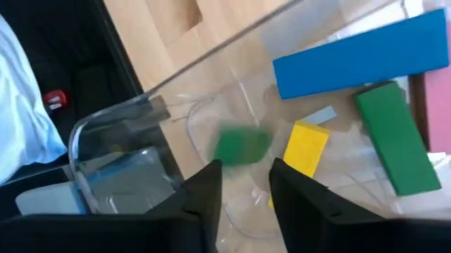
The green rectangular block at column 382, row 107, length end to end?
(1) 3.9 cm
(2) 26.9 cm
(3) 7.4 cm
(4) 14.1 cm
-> 3
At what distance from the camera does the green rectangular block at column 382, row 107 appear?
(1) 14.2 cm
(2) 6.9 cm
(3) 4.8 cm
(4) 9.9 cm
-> 1
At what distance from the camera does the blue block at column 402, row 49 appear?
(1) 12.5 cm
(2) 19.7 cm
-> 1
